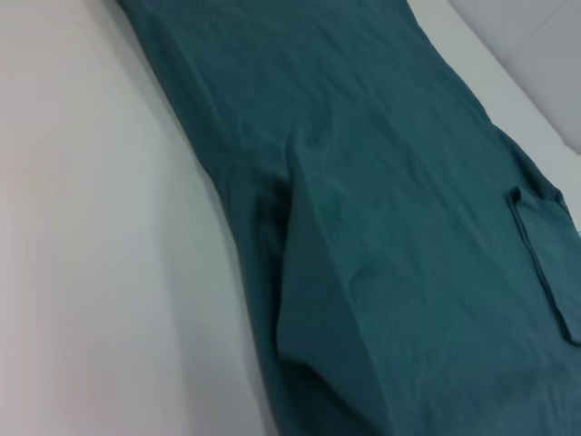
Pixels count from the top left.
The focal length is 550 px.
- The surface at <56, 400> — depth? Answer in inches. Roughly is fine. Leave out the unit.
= 7
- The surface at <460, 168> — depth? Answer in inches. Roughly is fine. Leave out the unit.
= 20
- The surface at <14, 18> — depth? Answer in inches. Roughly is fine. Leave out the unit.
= 12
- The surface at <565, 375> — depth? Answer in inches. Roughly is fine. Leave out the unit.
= 14
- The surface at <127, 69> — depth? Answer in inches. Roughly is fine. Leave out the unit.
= 13
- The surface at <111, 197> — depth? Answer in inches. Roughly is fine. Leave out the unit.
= 10
